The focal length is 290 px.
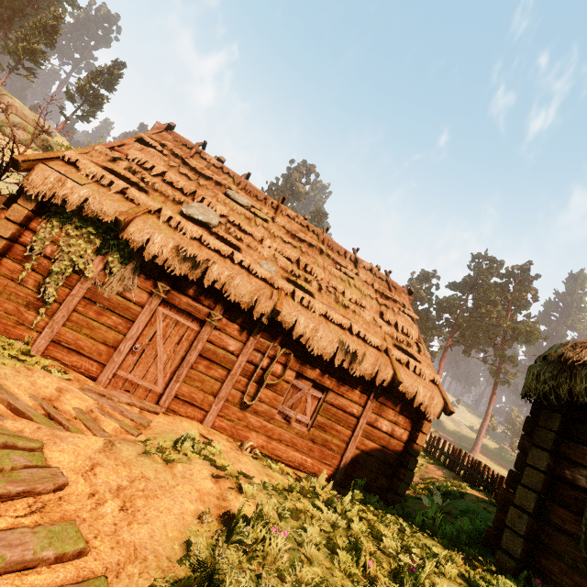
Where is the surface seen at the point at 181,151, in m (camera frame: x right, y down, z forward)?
(-3.91, -4.93, 10.21)

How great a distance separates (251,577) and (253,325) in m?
5.37

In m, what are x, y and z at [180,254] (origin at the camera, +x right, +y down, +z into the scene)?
(-2.67, -0.92, 6.93)

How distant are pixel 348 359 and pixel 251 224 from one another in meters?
5.31

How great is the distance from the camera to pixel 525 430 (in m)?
5.86

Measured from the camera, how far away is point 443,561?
4355 mm

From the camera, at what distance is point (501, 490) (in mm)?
5676

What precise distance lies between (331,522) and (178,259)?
5912 mm

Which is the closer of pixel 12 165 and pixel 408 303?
pixel 12 165

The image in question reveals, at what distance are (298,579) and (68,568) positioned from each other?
210 centimetres

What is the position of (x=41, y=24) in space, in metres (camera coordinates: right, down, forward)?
(-38.41, -41.07, 44.78)

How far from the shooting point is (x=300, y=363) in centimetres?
806

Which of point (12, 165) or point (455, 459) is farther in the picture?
point (455, 459)

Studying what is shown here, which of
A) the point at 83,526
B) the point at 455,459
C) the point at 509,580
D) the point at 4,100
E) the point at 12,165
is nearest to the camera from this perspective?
the point at 83,526

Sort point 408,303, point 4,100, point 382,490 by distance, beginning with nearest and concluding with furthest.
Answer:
1. point 382,490
2. point 408,303
3. point 4,100

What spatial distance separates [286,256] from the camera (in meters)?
9.55

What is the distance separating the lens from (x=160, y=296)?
703 cm

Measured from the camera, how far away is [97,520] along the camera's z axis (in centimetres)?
256

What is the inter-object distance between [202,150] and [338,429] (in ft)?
35.4

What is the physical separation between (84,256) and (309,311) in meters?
5.58

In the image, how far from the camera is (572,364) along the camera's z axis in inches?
213

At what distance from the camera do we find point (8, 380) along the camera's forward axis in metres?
4.21

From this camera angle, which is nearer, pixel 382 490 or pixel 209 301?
pixel 209 301
